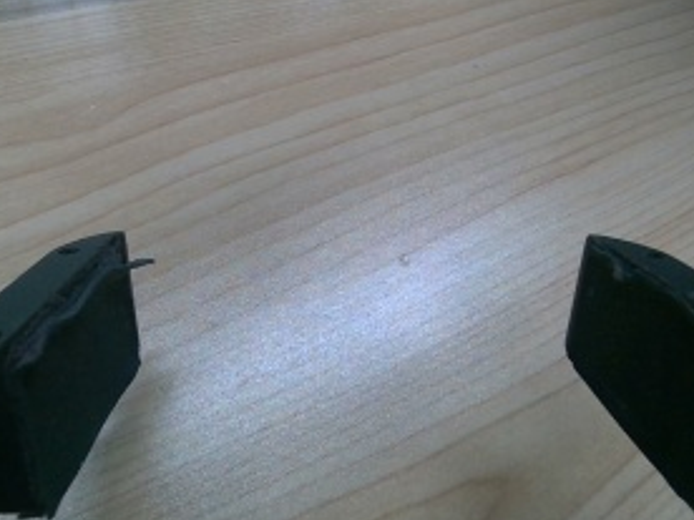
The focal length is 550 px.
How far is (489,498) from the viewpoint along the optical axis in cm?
11.2

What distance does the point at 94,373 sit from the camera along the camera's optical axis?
0.080m

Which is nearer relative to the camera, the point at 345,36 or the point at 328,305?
the point at 328,305

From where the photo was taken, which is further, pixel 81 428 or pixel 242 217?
pixel 242 217

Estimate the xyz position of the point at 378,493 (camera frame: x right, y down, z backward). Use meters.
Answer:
(0.006, 0.047, -0.108)

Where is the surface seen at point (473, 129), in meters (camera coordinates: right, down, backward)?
(0.039, -0.040, -0.169)

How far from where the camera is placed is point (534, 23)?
20.6 centimetres

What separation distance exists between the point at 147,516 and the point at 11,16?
0.488 ft

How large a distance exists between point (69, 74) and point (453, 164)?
113 mm

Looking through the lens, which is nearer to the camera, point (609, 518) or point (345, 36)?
point (609, 518)

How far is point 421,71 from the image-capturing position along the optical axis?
0.589 feet

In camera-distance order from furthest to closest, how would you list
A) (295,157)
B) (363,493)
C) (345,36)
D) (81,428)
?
(345,36) > (295,157) > (363,493) > (81,428)

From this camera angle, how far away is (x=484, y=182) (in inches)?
6.25

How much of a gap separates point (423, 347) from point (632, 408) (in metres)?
0.048

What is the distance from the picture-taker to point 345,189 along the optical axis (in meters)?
0.148

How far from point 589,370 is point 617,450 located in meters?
0.037

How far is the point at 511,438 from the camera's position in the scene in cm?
12.0

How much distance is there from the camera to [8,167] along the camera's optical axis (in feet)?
0.431

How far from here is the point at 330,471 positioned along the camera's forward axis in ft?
0.357

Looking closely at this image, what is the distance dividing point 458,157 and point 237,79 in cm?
6.9

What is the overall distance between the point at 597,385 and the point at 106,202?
0.375 ft

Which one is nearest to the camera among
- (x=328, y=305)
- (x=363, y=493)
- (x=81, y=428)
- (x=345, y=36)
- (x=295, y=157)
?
(x=81, y=428)

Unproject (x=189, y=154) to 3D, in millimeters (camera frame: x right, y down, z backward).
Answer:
(-42, -28, -144)
